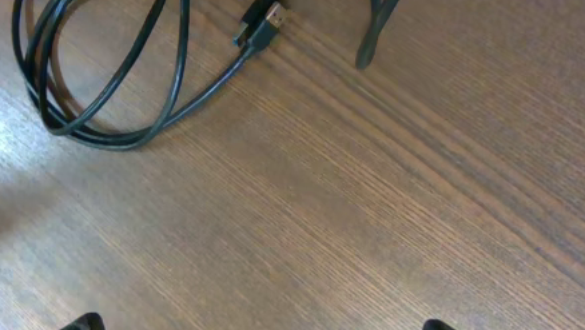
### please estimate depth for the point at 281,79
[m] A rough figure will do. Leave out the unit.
0.29

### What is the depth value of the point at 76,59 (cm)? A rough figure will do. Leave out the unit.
32

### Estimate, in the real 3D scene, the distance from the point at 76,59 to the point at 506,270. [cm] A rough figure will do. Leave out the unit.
33

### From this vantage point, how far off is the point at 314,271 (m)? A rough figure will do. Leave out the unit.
0.28

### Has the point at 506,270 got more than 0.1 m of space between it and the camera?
Yep.

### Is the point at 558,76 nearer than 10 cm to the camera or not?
Nope.

